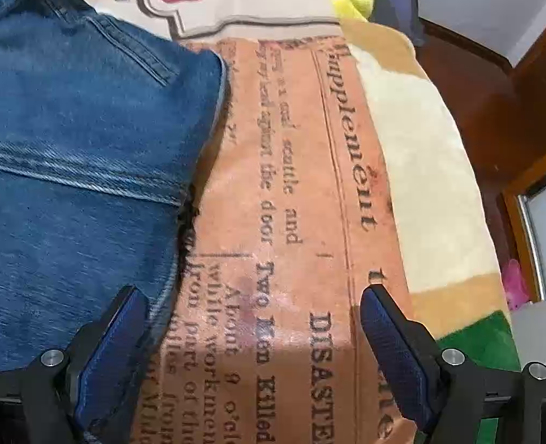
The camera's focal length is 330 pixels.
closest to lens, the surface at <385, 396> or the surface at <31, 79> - The surface at <385, 396>.
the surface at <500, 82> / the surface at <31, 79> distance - 2.070 m.
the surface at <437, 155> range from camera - 0.217 m.
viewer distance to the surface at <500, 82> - 1.445 m.
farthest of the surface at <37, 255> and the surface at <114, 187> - The surface at <114, 187>.
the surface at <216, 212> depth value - 0.159 m.
